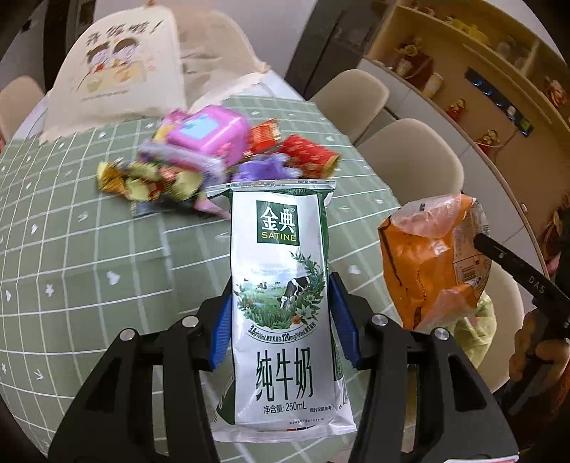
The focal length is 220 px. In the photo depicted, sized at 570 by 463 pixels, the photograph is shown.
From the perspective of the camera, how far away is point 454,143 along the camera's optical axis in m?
0.695

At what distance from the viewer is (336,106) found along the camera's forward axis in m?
0.987

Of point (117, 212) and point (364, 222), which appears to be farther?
point (364, 222)

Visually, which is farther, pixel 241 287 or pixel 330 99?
pixel 330 99

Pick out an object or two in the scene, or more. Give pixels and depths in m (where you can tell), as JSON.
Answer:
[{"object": "cream tote bag", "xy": [118, 75]}, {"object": "round counter", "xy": [82, 249]}, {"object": "pink toy box", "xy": [210, 134], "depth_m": 0.233}]

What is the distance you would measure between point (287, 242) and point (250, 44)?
2026 millimetres

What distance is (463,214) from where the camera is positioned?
15.8cm

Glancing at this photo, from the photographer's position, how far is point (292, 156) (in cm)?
32.3

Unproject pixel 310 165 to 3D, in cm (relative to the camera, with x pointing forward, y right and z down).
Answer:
(31.3, 4.1, -9.2)

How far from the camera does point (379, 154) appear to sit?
77.0 centimetres

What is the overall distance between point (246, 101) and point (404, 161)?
23.24 inches

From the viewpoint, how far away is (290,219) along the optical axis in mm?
122

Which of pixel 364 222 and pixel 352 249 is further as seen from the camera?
pixel 364 222

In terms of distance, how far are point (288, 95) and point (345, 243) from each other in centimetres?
49.4

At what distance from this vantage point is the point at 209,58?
45.9cm

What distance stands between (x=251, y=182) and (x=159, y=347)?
0.332ft

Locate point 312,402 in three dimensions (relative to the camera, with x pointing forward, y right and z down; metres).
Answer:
(0.077, 0.014, 0.081)

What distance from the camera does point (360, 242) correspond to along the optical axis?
32.0 centimetres
